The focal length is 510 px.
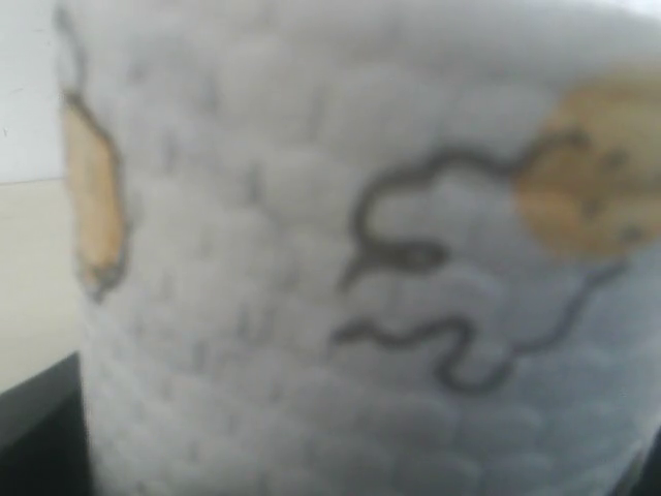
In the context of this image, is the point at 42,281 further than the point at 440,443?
Yes

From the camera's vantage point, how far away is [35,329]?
0.315 metres

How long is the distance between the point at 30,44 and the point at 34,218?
0.137m

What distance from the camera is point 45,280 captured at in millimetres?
355

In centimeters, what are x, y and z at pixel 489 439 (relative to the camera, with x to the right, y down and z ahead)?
(1.8, 2.4, 5.7)

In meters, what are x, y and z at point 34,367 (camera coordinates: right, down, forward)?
(-0.166, 0.081, 0.291)

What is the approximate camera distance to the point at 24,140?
43.8 centimetres

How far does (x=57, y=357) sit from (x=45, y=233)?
13.7 cm

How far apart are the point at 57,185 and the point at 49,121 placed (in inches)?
2.27

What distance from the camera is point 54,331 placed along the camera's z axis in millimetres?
317

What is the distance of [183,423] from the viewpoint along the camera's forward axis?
0.196 feet

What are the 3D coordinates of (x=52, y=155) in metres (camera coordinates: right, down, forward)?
(-0.247, -0.062, 0.459)

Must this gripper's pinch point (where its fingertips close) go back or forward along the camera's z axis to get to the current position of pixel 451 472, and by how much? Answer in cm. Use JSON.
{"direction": "back", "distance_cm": 6.7}

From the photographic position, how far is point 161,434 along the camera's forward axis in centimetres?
6.0

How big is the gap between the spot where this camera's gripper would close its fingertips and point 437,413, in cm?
6.5

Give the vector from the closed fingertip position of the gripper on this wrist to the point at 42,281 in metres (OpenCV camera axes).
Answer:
(-0.198, 0.007, 0.233)

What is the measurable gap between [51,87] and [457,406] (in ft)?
1.532

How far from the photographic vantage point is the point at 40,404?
2.68 inches

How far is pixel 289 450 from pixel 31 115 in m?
0.462

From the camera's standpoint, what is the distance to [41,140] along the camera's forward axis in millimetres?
447

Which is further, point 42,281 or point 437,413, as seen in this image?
point 42,281

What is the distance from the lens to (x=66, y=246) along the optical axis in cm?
39.1
